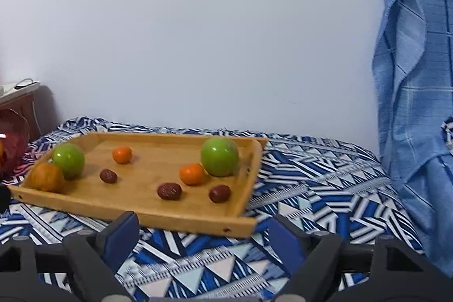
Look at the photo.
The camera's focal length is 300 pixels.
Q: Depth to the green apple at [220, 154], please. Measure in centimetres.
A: 42 centimetres.
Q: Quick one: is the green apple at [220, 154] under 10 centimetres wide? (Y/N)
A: Y.
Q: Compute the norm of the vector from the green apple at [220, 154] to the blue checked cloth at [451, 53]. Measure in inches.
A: 20 inches.
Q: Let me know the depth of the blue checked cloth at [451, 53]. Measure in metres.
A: 0.41 metres.
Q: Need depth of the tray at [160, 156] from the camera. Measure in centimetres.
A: 52 centimetres.
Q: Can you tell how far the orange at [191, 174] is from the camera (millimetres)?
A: 408 millimetres.
